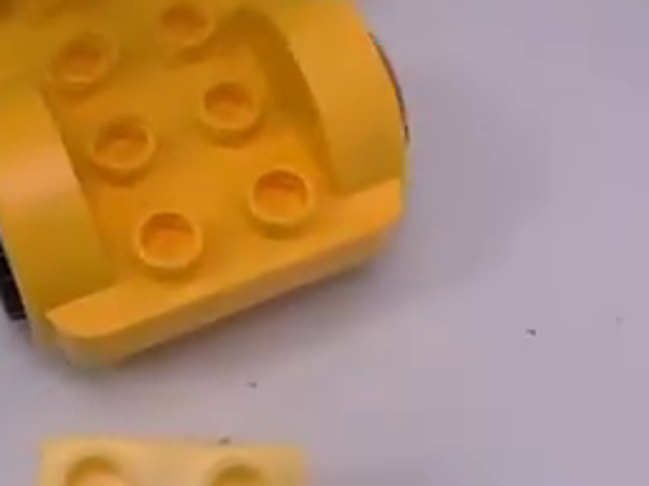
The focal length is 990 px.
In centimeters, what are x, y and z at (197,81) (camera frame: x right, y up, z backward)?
(-1.9, 2.4, -14.3)

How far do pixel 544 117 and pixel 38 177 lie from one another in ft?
0.297

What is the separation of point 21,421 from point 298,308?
1.74 inches

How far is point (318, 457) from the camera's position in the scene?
140 mm

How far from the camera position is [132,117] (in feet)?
0.447

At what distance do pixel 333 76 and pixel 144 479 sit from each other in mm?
58

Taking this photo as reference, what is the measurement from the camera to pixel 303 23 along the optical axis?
13.6 centimetres

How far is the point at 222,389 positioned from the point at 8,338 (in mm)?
33

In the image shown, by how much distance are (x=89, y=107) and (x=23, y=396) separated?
4.3 cm

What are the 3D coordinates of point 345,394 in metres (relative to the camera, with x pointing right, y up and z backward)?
(0.003, -0.022, -0.145)

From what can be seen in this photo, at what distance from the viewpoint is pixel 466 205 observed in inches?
6.45

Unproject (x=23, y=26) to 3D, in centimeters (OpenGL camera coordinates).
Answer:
(-4.6, 3.3, -14.5)

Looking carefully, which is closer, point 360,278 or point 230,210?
point 230,210

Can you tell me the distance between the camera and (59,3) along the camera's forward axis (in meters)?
0.147

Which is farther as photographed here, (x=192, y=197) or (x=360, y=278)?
(x=360, y=278)

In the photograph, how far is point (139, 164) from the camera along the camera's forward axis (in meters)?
0.132

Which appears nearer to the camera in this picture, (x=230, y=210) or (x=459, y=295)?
(x=230, y=210)

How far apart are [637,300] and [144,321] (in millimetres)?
76

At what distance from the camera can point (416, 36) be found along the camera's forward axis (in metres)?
0.181

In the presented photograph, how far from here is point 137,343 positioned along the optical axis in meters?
0.132

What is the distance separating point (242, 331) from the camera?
14.8 cm
